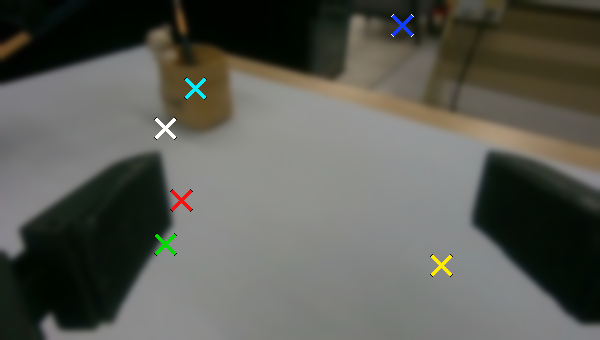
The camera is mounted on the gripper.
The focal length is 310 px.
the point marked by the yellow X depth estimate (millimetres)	226
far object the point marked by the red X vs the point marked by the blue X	point marked by the blue X
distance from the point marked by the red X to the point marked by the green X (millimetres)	48
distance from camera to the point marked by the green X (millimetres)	233
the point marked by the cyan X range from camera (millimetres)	325
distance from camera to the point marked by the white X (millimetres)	362
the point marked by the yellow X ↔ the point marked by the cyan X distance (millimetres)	283
